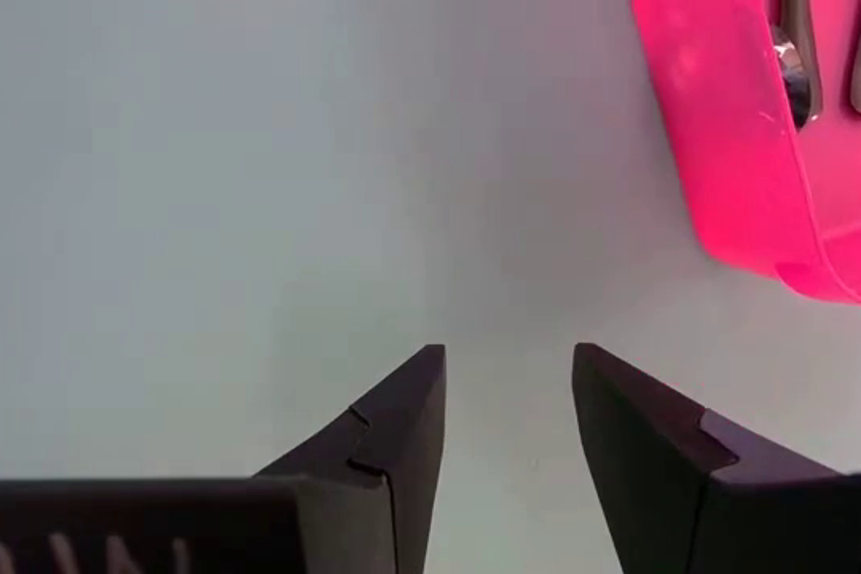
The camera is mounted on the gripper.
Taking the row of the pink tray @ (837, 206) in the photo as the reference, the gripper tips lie below it.
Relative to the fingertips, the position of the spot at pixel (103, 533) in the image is lower.
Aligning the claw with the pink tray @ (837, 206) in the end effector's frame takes 5.0in right and 0.7in up.
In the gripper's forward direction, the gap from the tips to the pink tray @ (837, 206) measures 3.9in.
